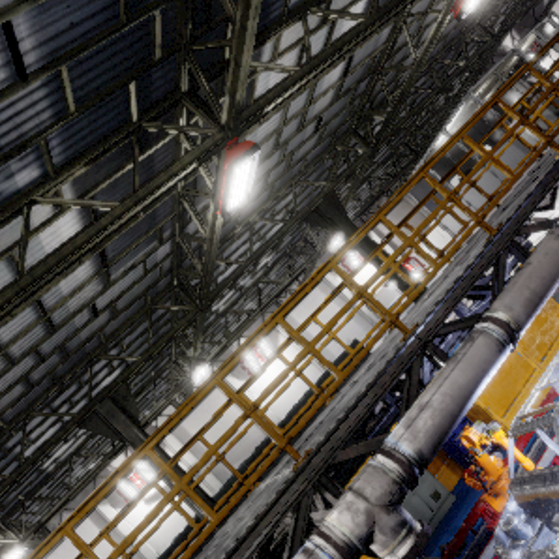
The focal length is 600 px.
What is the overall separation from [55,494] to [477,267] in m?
21.6

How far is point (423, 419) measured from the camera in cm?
617

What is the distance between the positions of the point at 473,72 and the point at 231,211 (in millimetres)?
17135

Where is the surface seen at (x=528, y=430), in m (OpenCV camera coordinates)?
(3.81, 2.30, 9.09)

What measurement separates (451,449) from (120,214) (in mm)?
11101

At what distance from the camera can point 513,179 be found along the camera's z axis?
836 cm

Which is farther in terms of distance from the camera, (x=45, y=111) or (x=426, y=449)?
(x=45, y=111)

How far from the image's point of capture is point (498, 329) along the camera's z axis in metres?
6.70

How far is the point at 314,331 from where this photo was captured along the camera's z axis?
1280 inches

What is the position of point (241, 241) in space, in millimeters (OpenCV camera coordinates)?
(-1154, -1211, 18683)

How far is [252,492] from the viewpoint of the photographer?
388 inches

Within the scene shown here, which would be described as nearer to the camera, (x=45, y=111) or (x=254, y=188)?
(x=45, y=111)

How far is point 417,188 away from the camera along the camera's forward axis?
37.4 metres

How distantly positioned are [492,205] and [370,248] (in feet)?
30.1

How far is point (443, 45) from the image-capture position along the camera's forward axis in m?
20.9

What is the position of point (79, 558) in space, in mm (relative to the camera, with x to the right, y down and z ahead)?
(-2962, 4152, 9169)

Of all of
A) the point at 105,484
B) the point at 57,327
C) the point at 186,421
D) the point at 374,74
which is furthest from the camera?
the point at 186,421

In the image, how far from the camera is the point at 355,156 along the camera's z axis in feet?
74.9

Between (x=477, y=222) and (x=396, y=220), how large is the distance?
2881 centimetres

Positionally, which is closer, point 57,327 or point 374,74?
point 57,327

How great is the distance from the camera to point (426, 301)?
30.5 ft

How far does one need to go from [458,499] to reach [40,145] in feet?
42.0

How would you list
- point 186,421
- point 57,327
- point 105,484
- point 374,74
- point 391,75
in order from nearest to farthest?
point 105,484 < point 57,327 < point 374,74 < point 391,75 < point 186,421
